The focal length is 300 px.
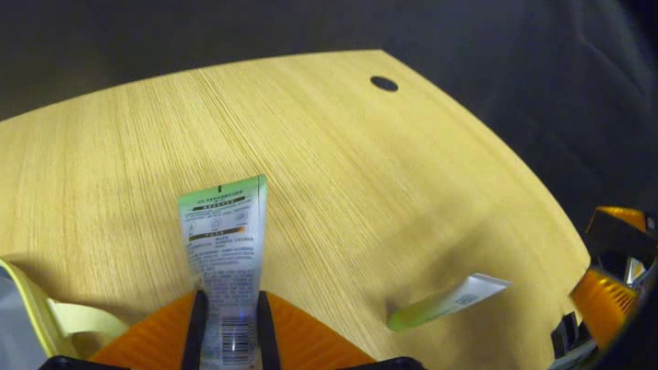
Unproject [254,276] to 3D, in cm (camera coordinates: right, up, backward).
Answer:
(-3.4, -5.1, -13.5)

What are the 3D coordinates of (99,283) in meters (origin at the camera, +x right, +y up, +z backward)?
(-0.188, -0.104, -0.184)

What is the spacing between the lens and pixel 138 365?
2.52 inches

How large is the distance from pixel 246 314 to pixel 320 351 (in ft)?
0.179

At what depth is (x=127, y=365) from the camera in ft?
0.204

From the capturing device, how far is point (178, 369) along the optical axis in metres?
0.068

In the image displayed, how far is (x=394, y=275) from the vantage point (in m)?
0.269

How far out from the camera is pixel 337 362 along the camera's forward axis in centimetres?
8.8

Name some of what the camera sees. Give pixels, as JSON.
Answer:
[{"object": "wooden table", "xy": [86, 177]}]

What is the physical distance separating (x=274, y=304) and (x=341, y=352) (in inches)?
1.97

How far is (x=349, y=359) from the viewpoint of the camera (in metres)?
0.090

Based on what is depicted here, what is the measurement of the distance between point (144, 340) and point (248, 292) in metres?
0.060

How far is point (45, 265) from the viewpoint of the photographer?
17.0 cm

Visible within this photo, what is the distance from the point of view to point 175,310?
0.364 ft
